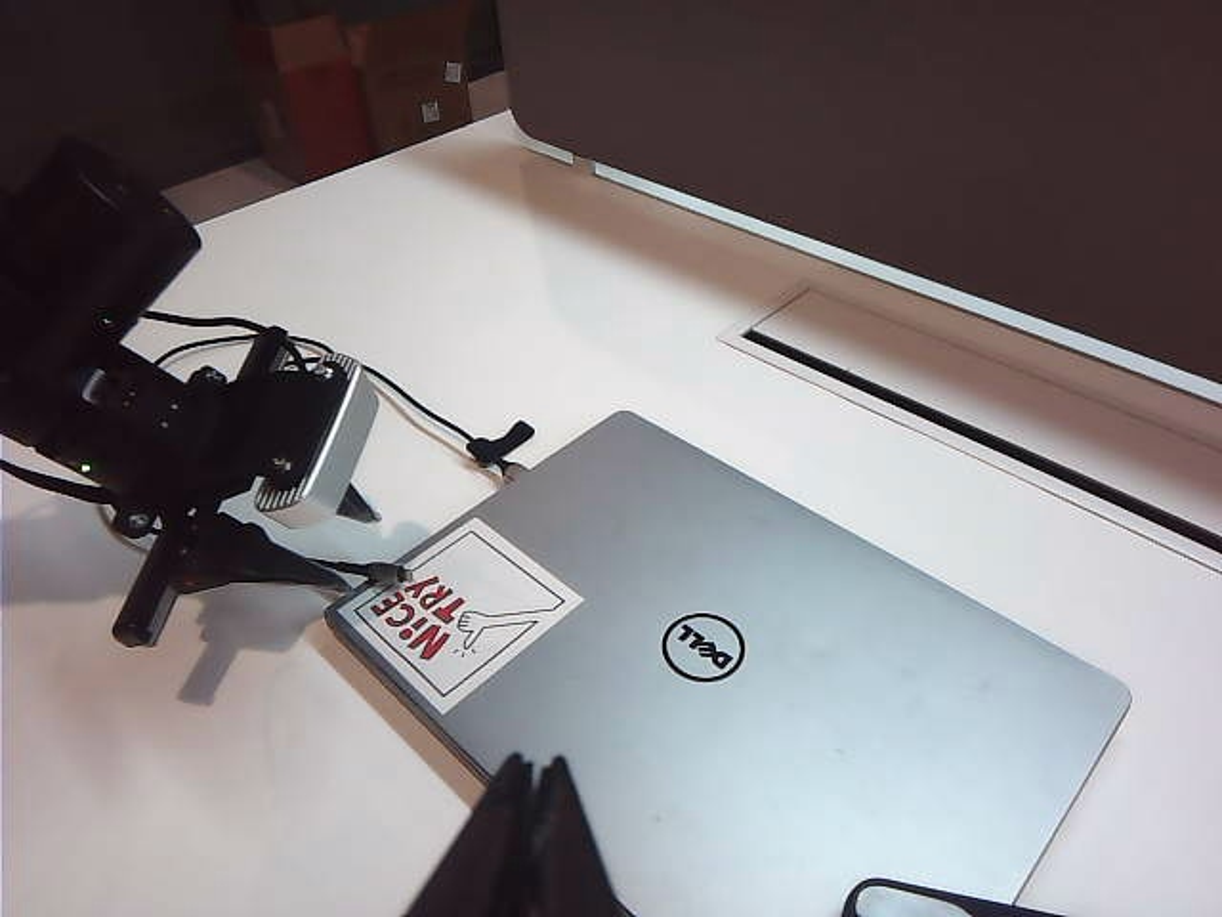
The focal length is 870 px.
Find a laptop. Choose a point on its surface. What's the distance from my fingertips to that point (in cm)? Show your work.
Where the fingertips would meet: at (540, 793), depth: about 9.6 cm
Laptop: at (762, 667), depth: about 41.4 cm
Forward = object depth - fingertip depth = 41.4 - 9.6 = 31.8 cm
Right of the fingertips: about 7.6 cm
Down from the fingertips: about 6.4 cm
Distance = sqrt(forward^2 + right^2 + down^2) = sqrt(31.8^2 + 7.6^2 + 6.4^2) = 33.3 cm
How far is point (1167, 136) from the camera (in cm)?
51.0
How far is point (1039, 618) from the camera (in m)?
0.459
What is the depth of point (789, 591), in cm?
44.9
